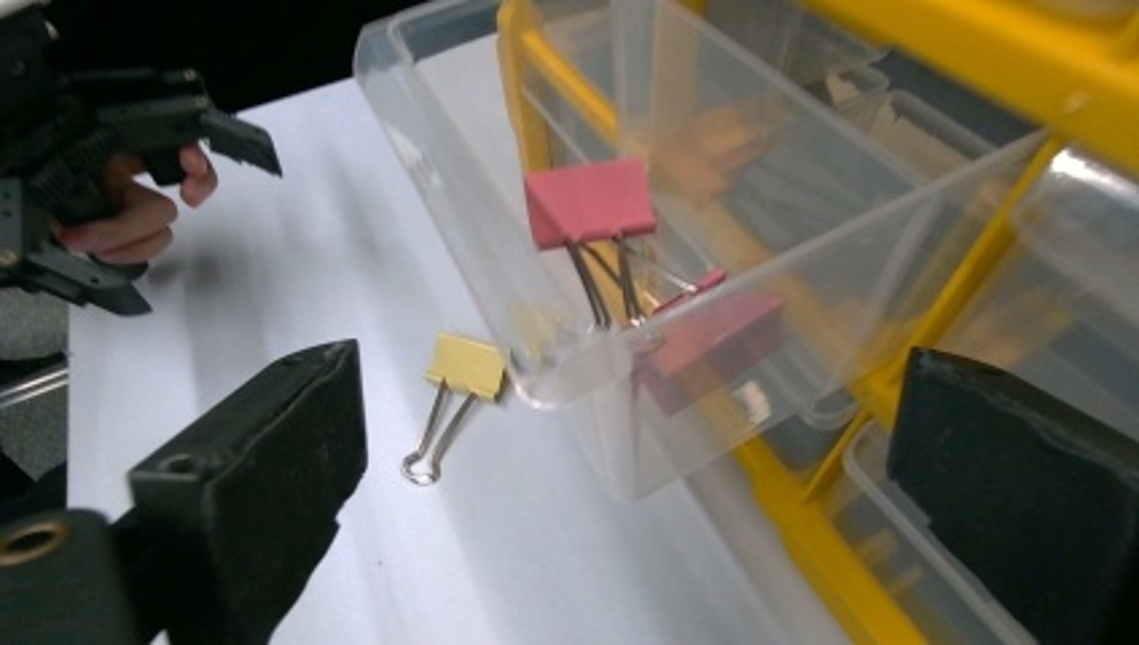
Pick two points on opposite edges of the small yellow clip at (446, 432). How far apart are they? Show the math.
True size ≈ 7.5 cm
Opposite edges: (429, 485), (476, 342)
Size in pixels = √((476 - 429)² + (485 - 342)²) = 151 px
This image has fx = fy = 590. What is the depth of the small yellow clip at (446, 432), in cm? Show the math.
Depth = focal length × true size / size in pixels = 590 × 7.5 / 151 = 29.3 cm
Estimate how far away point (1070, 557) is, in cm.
6.4
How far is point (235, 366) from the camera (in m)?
0.338
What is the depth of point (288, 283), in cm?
37.4
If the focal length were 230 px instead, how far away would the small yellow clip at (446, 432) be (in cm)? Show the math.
Depth = focal length × true size / size in pixels = 230 × 7.5 / 151 = 11.4 cm
